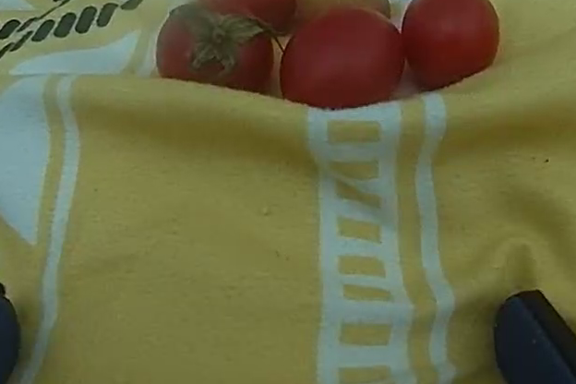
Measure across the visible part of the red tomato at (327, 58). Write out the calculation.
Physical size ≈ 2.6 cm
Edges: (282, 58), (403, 58)
Size in pixels = 403 - 282 = 121 px
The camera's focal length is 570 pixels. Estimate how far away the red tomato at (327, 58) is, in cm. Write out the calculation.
Depth = focal length · physical size / size in pixels = 570 · 2.6 / 121 = 12.2 cm
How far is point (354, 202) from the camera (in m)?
0.113
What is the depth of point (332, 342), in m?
0.091
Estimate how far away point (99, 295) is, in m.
0.100
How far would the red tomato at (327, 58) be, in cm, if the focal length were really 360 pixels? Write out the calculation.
Depth = focal length · physical size / size in pixels = 360 · 2.6 / 121 = 7.7 cm
